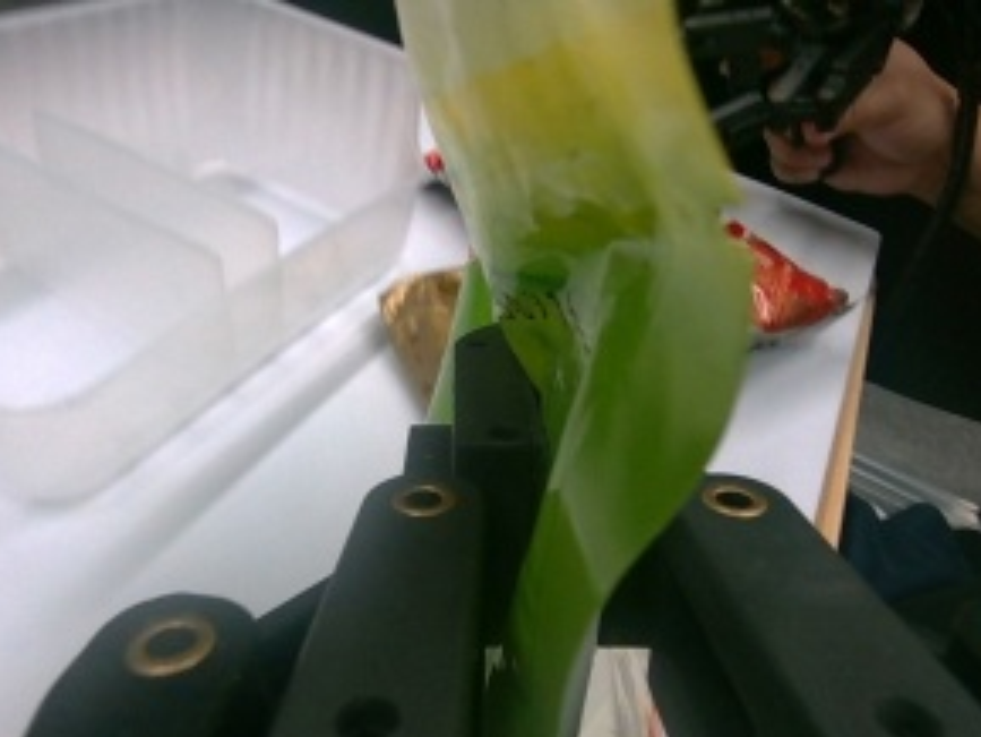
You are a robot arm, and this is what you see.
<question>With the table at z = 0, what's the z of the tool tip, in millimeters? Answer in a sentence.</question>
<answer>The drop is 131 mm.</answer>
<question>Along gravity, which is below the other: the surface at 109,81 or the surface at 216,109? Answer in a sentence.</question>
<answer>The surface at 216,109 is lower.</answer>
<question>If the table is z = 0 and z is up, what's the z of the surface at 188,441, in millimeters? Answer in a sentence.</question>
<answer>It's 0 mm up.</answer>
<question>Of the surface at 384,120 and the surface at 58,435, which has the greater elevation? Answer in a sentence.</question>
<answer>It's the surface at 384,120.</answer>
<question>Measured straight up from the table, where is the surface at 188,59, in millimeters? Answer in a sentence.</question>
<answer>Its height is 65 mm.</answer>
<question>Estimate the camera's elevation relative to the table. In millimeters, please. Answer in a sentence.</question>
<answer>The camera is at 209 mm.</answer>
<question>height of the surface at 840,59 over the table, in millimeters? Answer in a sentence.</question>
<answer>Its height is 119 mm.</answer>
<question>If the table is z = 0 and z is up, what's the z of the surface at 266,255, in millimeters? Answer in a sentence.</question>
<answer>It's 52 mm up.</answer>
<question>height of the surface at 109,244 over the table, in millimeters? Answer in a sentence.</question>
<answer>It's 46 mm up.</answer>
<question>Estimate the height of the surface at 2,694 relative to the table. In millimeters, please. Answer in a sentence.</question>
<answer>Its height is 0 mm.</answer>
